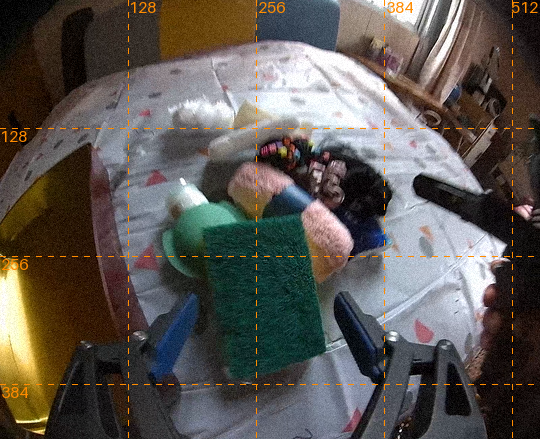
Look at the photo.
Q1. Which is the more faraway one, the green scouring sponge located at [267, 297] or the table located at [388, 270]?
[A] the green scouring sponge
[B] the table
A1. [B]

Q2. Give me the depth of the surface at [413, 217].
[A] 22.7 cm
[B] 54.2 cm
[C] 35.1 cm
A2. [A]

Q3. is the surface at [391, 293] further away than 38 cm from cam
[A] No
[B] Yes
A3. [A]

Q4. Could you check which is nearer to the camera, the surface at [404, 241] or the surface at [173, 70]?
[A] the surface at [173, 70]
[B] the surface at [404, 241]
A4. [B]

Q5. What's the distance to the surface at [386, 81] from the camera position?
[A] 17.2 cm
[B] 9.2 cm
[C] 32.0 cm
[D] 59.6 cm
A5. [D]

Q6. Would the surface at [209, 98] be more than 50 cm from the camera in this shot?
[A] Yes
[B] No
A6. [B]

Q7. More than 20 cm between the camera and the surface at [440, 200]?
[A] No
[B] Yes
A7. [A]

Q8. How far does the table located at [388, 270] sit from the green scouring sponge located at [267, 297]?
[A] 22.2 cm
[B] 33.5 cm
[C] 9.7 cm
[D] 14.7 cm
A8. [D]

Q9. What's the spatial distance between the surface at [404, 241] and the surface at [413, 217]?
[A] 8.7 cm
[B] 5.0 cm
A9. [B]

